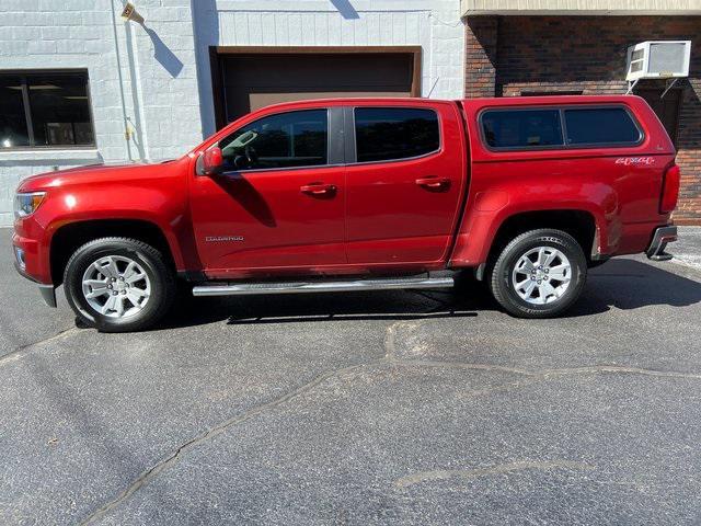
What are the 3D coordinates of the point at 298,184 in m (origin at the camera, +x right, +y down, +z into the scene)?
(-0.44, -0.66, 4.45)

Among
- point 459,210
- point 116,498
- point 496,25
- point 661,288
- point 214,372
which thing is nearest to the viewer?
point 116,498

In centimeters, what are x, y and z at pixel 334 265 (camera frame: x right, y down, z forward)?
(-14, 2, 470)

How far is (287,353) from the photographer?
4.15 m

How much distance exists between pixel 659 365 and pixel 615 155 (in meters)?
1.85

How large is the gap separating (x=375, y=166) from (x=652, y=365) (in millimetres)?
2634

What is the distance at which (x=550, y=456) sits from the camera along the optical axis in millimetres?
2775

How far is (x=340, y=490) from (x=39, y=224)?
3.42 m

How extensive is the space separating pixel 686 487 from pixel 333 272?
2998 millimetres

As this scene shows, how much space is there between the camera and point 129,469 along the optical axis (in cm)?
272

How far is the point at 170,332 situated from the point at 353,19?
7.08m

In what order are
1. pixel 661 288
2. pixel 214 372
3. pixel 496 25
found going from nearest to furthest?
1. pixel 214 372
2. pixel 661 288
3. pixel 496 25

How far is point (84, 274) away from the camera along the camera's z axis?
448 cm

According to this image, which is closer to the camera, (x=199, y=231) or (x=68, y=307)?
(x=199, y=231)

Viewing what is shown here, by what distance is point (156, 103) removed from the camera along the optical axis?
943cm

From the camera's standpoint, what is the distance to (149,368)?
3.91 meters

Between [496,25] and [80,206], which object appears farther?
[496,25]

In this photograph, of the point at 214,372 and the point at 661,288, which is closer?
the point at 214,372

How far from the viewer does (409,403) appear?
334 cm

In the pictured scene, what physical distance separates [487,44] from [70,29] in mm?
7373

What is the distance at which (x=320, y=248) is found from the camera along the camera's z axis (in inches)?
182

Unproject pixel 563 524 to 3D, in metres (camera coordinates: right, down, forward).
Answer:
(0.93, 1.14, 2.29)

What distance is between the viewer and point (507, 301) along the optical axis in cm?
478
